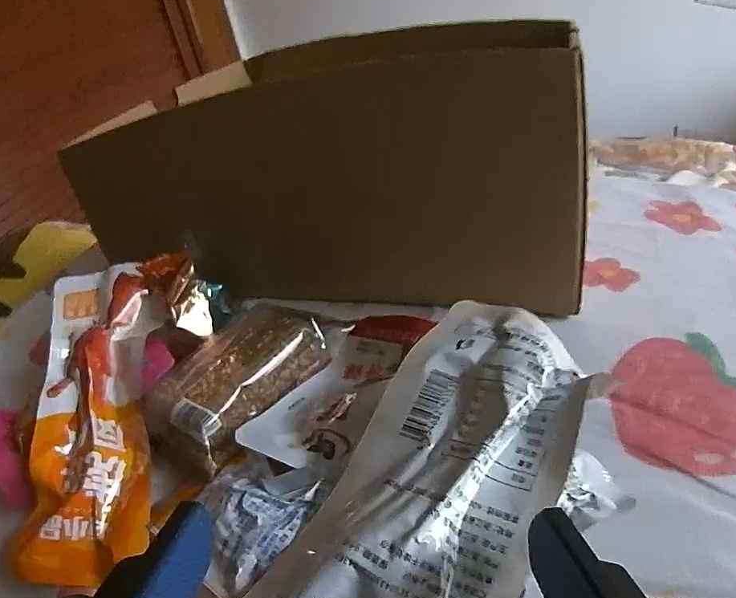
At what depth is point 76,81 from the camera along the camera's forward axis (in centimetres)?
78.2

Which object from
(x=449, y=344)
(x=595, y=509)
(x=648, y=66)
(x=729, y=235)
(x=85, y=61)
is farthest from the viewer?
(x=648, y=66)

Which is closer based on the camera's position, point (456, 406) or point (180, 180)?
point (456, 406)

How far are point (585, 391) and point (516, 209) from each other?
8.9 cm

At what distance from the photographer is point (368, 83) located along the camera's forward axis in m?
0.185

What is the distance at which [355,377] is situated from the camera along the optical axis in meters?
0.207

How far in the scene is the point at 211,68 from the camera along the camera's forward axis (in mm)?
1123

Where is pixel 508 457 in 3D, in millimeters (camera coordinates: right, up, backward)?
(39, -43, -129)

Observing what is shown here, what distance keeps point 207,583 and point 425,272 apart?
0.540 feet

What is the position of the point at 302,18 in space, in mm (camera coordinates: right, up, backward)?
(-272, 1200, -1847)

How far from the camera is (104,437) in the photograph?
175 millimetres

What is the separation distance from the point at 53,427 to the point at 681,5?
2036 mm

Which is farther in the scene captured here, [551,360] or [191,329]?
[191,329]

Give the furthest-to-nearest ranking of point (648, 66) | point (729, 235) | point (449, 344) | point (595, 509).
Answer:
point (648, 66) > point (729, 235) > point (449, 344) > point (595, 509)

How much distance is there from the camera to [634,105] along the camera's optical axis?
161.0cm

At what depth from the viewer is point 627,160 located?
972 mm

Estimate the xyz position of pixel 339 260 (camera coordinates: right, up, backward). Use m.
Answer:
(-0.014, 0.019, -0.248)

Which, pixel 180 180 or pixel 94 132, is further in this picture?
pixel 94 132

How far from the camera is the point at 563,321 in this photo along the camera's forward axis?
8.67 inches

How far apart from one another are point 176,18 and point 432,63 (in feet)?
3.654

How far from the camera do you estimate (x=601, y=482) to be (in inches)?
5.36

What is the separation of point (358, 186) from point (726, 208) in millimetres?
275

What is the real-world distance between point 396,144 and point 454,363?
0.096 m
